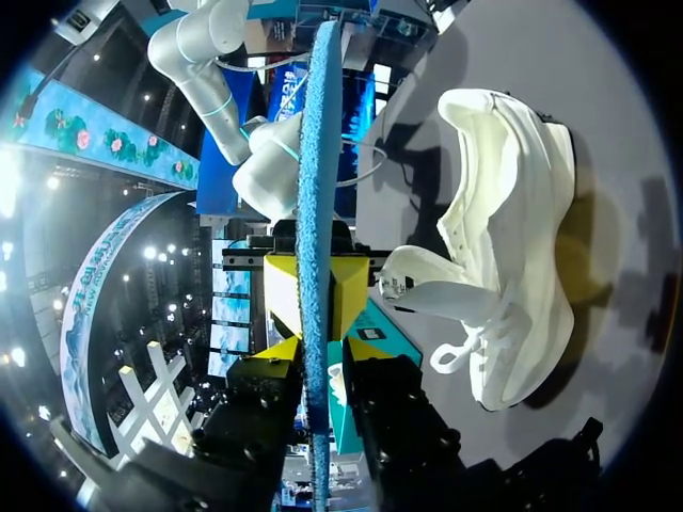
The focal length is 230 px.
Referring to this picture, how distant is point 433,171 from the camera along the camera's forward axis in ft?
1.168

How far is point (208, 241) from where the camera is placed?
236.49 inches

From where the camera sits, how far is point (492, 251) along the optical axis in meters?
0.106

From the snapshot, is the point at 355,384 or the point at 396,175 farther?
the point at 396,175

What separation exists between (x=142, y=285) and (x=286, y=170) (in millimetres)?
5556

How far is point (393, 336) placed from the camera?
0.451m

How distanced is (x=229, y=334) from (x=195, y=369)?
181.3 centimetres

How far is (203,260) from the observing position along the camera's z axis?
19.662 ft

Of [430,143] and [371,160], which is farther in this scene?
[371,160]

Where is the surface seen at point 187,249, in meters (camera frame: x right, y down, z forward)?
(-4.192, -0.178, 5.514)

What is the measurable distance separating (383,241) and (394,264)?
0.478 meters

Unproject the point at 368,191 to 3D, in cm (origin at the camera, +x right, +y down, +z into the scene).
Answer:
(12.3, -22.5, 76.9)

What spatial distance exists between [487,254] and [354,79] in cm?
261.9

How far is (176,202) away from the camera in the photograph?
15.337ft

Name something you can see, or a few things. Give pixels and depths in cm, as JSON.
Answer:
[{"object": "white shoe", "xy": [503, 246], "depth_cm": 10.4}]

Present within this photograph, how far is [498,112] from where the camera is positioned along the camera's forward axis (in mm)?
100

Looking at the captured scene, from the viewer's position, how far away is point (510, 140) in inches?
4.07
